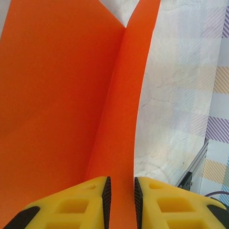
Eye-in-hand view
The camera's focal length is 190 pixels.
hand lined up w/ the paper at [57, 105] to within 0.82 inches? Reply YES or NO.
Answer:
NO
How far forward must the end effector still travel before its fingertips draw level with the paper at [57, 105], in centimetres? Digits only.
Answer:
5.6
